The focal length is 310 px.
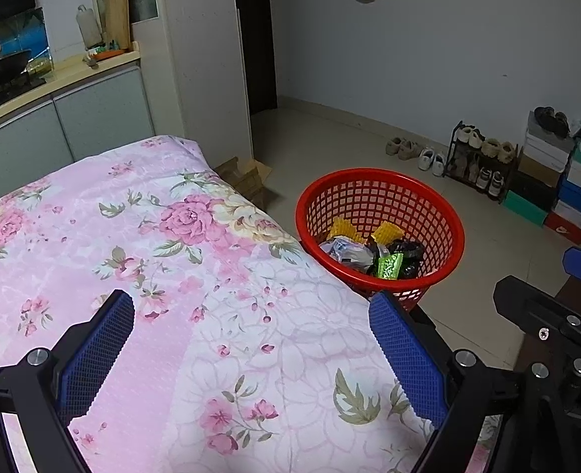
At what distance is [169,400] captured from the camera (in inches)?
7.16

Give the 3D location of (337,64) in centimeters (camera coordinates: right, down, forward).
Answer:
(37.4, -122.5, 196.2)

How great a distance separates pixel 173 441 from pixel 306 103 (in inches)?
99.03

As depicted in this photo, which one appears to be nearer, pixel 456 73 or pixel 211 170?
pixel 211 170

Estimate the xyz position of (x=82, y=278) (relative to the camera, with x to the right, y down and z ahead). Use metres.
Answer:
(-0.207, 0.047, 0.258)

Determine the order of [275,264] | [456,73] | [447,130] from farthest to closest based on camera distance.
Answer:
[447,130]
[456,73]
[275,264]

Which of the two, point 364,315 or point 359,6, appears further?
point 359,6

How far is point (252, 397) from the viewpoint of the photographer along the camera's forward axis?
188 mm

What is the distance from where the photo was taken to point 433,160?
1.67 m

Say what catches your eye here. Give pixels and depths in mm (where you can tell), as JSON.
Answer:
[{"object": "red mesh basket", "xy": [447, 224]}, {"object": "pink floral tablecloth", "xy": [130, 278], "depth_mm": 262}, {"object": "kitchen counter", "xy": [16, 104], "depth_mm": 681}, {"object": "green wrapper", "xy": [391, 265], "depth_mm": 370}, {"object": "cardboard box", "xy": [245, 174], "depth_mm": 1251}]

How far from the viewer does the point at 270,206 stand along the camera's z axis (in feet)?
4.79

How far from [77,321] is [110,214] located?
155 millimetres

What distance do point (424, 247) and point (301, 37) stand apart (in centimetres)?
217.9

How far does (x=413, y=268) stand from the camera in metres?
0.40

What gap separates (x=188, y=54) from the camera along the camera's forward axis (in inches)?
34.73

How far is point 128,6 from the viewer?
82.9 centimetres

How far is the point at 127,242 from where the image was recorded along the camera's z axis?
0.29 meters

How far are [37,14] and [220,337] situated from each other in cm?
175.7
